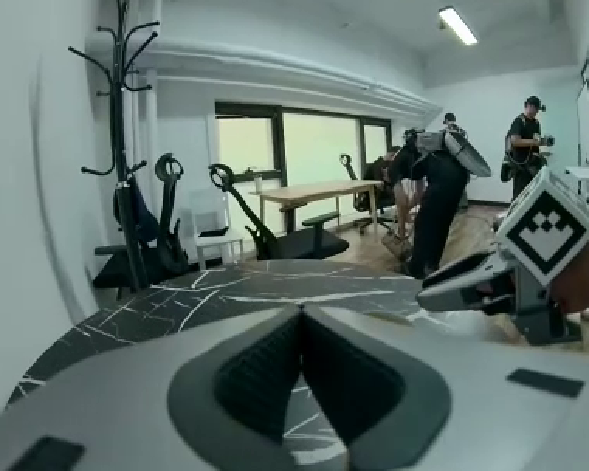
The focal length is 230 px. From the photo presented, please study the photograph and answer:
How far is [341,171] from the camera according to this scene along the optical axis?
3.602 meters

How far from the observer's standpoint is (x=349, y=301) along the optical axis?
489 mm

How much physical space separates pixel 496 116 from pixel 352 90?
2.820m

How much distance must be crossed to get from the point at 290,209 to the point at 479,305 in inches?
70.75

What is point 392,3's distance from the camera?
7.030 feet

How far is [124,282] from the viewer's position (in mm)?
1259

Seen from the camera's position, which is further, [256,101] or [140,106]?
[256,101]

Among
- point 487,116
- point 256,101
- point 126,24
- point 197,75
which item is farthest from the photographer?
point 487,116

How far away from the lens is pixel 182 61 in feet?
5.010

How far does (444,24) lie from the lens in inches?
86.79

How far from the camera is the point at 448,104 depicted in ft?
12.007

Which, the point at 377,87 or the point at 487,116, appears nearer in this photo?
the point at 377,87

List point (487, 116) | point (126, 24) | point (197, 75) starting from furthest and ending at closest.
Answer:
point (487, 116) → point (197, 75) → point (126, 24)

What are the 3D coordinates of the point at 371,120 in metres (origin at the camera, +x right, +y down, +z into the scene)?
(1.417, -2.064, 3.781)

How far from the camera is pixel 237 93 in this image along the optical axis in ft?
7.471

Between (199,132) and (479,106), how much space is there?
4.712 meters

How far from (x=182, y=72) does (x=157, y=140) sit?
0.774 meters

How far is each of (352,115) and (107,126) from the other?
3.464 meters

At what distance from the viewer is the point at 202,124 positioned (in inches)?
80.94

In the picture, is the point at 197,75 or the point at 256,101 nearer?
the point at 197,75

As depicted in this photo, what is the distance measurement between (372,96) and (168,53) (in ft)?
9.921

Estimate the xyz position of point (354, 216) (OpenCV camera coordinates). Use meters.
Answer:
(0.945, -0.292, 3.638)

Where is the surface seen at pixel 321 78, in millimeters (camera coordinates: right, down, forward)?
(315, -1766, 2248)
